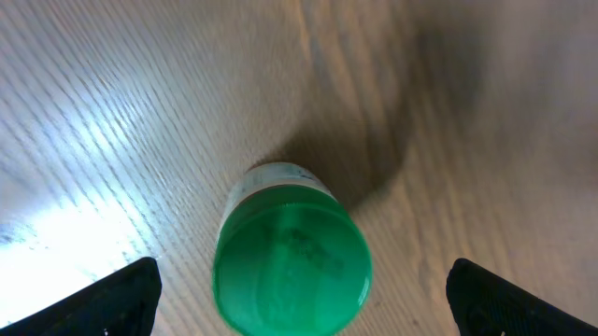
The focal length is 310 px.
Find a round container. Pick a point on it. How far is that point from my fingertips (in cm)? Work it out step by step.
Where the fingertips would meet: at (298, 275), depth ≈ 9.5 cm
Round container: at (291, 280), depth ≈ 12.1 cm
Ahead = object depth − fingertip depth = 12.1 − 9.5 = 2.6 cm
Right of the fingertips ≈ -0.3 cm
Down from the fingertips ≈ 1.1 cm
Straight-line distance = √(ahead² + right² + down²) = √(2.6² + (-0.3)² + 1.1²) = 2.8 cm
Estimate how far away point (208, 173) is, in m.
0.189
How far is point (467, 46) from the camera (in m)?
0.196
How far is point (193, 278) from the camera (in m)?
0.204
